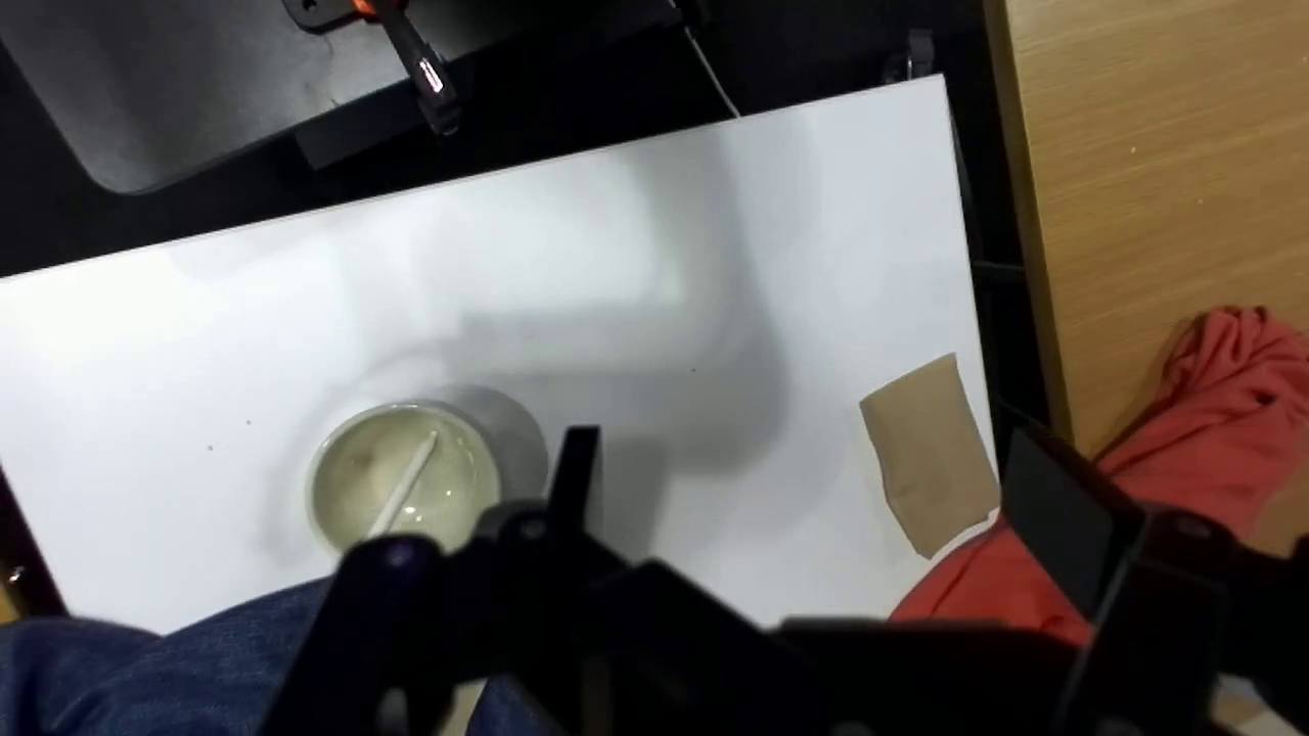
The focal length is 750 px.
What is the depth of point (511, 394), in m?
0.589
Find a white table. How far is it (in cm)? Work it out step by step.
Pixel: (715, 307)
Opposite edges: (32, 528), (978, 332)
Apparent size = √((978 − 32)² + (528 − 332)²) = 966 px
Real size ≈ 75.8 cm
Distance from the camera = focal length × real size ÷ apparent size = 750 × 75.8 ÷ 966 = 58.9 cm
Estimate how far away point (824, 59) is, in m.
1.363
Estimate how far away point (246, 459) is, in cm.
54.6
